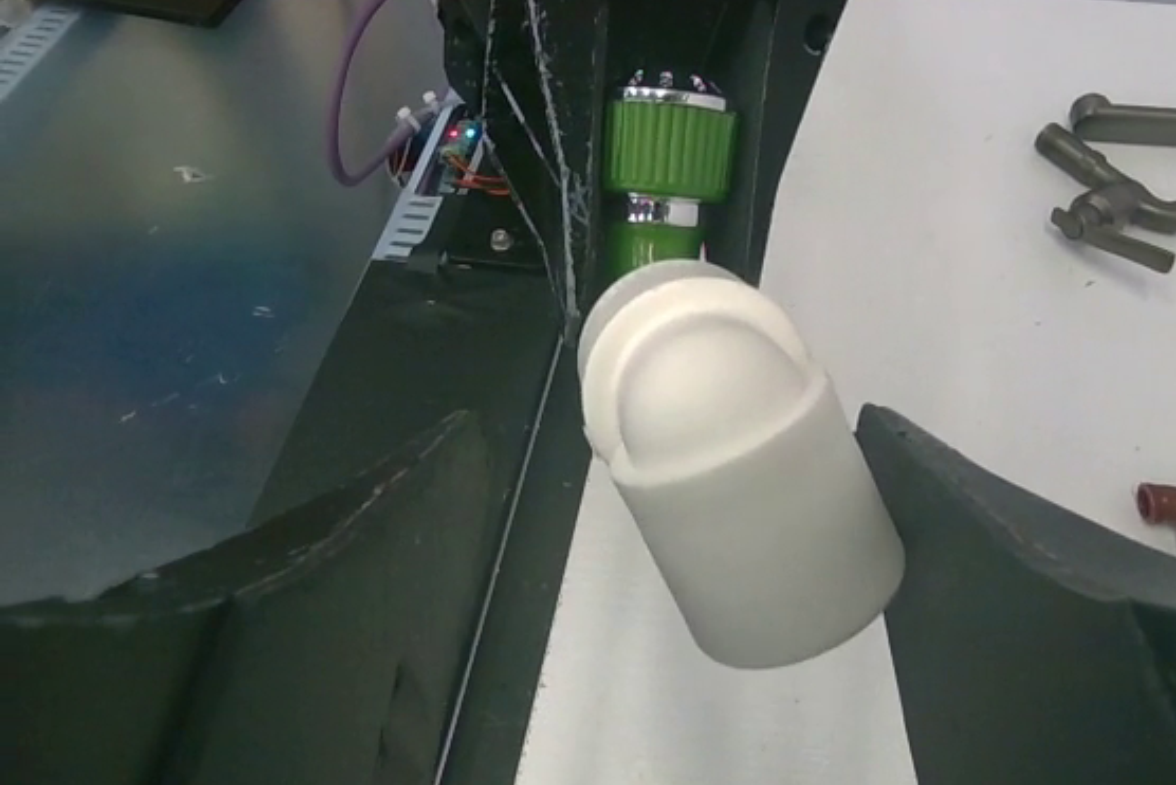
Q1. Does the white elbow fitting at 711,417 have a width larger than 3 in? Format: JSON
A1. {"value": false}

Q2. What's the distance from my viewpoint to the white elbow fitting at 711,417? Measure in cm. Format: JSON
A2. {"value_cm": 10.5}

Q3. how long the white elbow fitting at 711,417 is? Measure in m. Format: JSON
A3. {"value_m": 0.063}

